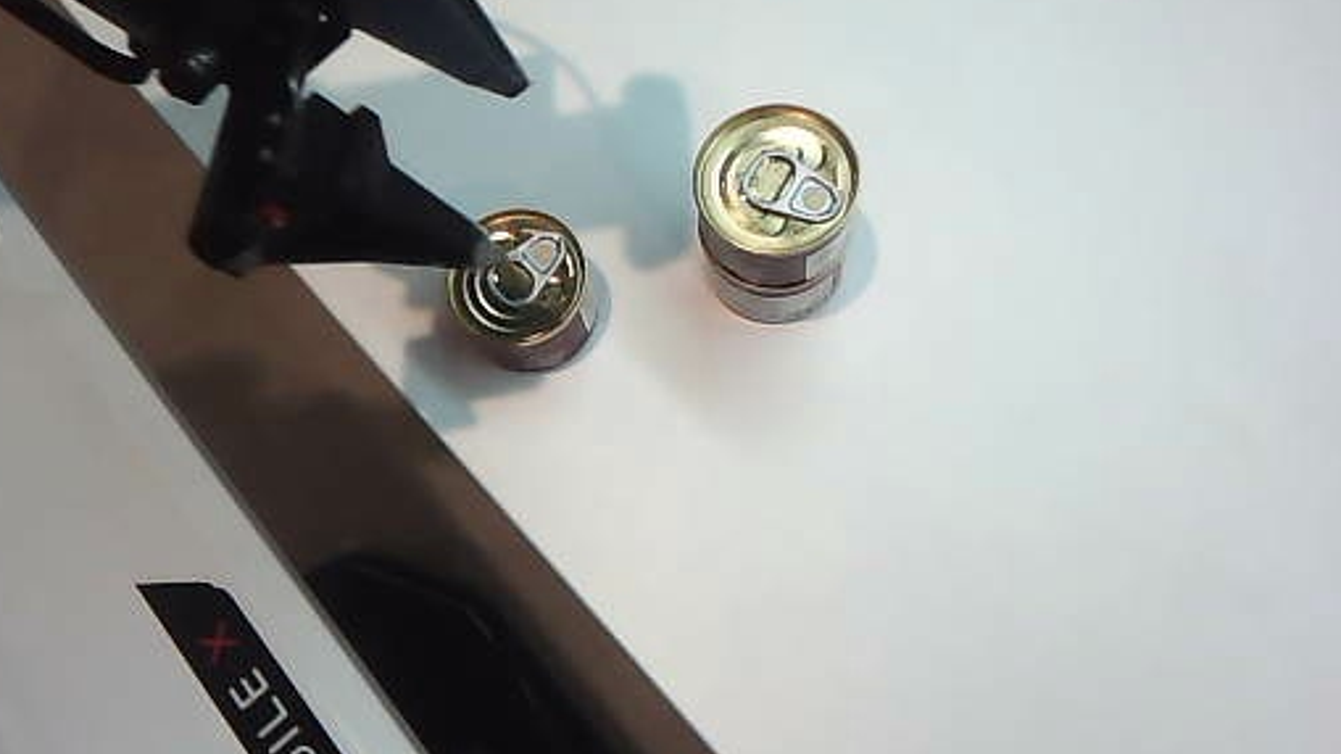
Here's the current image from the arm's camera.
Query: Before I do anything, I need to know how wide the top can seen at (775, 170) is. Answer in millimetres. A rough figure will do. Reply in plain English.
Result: It's about 51 millimeters across.
